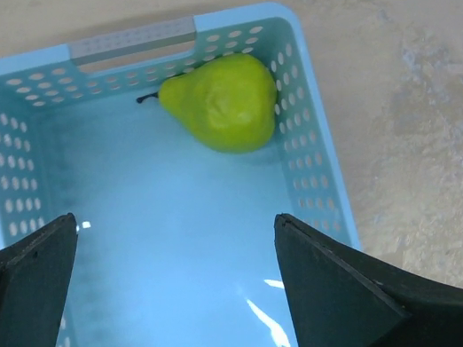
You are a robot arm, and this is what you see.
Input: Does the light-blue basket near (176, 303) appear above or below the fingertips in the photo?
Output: Below
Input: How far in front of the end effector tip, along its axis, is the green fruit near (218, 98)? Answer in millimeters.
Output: 125mm
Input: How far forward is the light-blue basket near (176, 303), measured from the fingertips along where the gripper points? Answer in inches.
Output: 1.8in
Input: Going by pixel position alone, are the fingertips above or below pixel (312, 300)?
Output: Above
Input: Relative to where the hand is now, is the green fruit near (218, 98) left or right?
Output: Right
